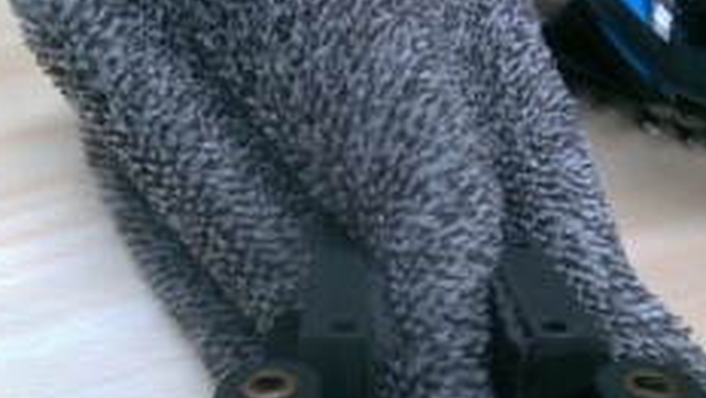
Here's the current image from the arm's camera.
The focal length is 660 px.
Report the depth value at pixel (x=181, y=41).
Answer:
approximately 0.093 m
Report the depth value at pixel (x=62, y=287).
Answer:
approximately 0.123 m
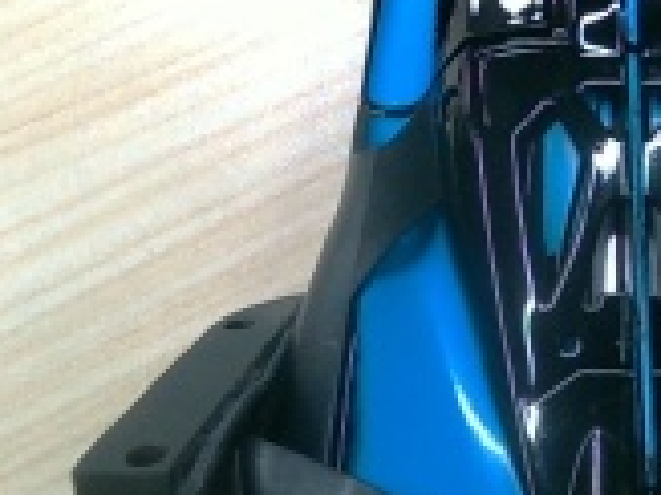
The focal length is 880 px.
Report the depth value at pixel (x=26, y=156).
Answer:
approximately 0.144 m
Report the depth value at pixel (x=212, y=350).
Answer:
approximately 0.084 m
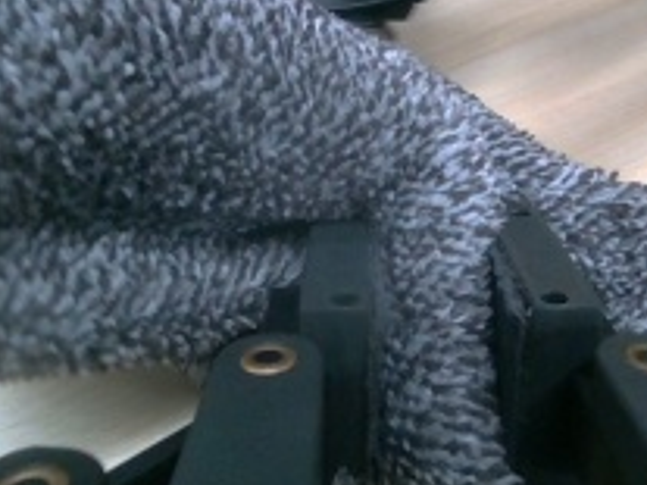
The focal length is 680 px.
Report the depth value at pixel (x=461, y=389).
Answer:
approximately 0.079 m
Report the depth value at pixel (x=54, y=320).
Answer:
approximately 0.072 m
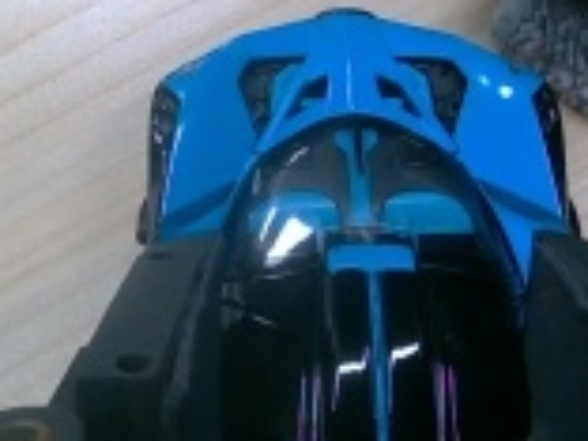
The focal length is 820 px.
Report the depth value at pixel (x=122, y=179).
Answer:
approximately 0.154 m
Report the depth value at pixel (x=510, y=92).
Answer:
approximately 0.125 m
